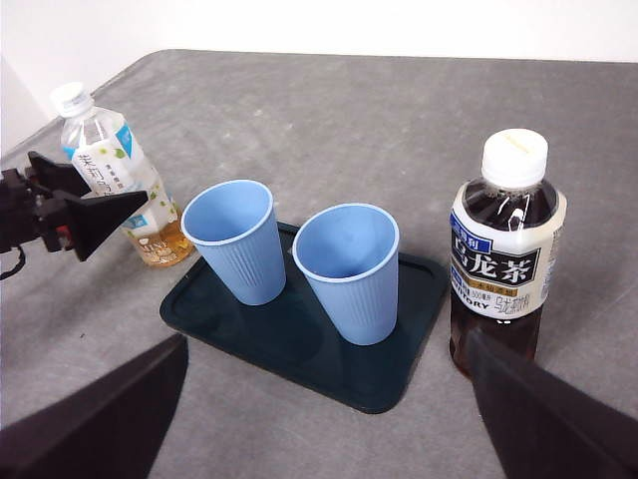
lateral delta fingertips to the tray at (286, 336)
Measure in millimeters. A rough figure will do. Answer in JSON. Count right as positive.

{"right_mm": -38}

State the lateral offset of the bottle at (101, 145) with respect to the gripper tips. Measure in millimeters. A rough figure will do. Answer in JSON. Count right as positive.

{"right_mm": -203}

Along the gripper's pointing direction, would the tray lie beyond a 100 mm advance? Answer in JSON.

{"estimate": true}

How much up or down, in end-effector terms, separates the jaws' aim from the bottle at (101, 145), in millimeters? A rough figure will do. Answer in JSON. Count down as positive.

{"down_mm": -3}

